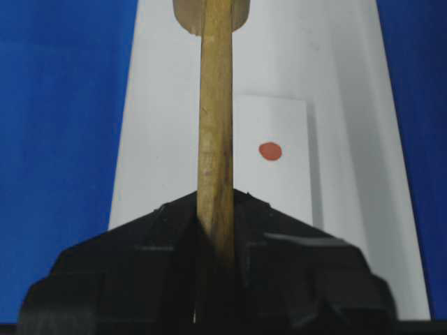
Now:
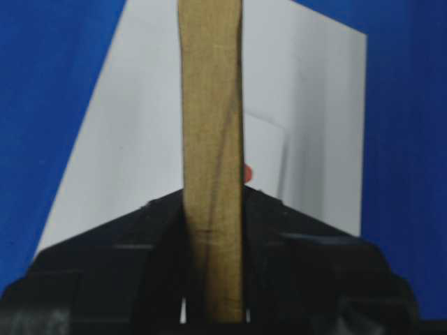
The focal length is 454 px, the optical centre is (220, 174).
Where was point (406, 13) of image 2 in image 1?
out of view
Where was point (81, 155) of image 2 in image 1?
[130, 176]
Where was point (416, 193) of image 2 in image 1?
out of view
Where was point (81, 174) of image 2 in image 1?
[133, 192]
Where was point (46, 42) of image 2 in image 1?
[81, 88]
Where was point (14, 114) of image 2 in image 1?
[67, 156]
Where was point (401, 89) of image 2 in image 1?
[426, 35]
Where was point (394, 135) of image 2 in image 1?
[428, 82]
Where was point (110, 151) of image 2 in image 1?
[154, 167]
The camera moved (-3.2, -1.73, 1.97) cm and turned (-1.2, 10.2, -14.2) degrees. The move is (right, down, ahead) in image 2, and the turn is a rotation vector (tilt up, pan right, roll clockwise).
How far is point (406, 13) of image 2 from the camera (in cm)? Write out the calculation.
Match in image 1: out of view, so can't triangulate
Depth ≈ 51.1 cm
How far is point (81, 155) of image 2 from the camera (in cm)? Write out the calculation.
Match in image 1: (130, 176)
Lens distortion: small
Corrected for the turn = (130, 176) rotated by (1.2, -10.2, 14.2) degrees = (46, 133)
Parallax in x = 46 - 81 = -35 px
Pixels from centre = 46 - 220 = -174 px
Depth = (focal length × move right - pixels from centre × move ahead) / parallax = (454 × (-3.2) - (-174) × 1.97) / (-35) = (-1452.8 - (-342.78)) / (-35) = -1110.02 / (-35) = 31.7 cm
